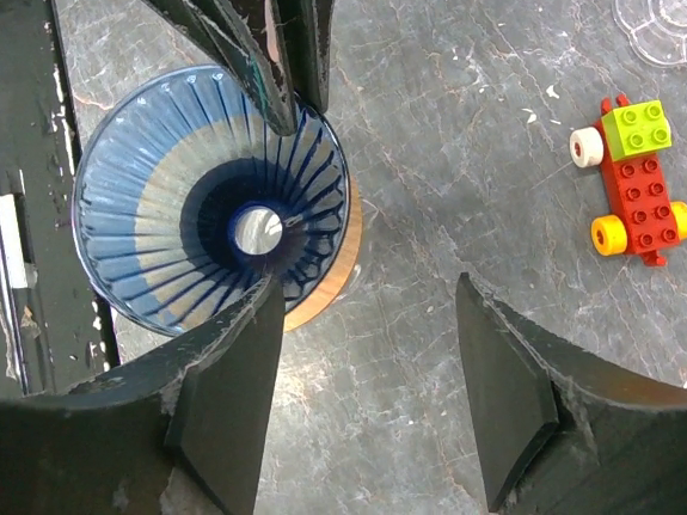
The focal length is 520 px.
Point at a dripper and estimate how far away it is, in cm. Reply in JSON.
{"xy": [170, 192], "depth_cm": 19.8}
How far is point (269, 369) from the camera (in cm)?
12.8
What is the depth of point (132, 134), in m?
0.18
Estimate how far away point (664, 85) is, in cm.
38.2
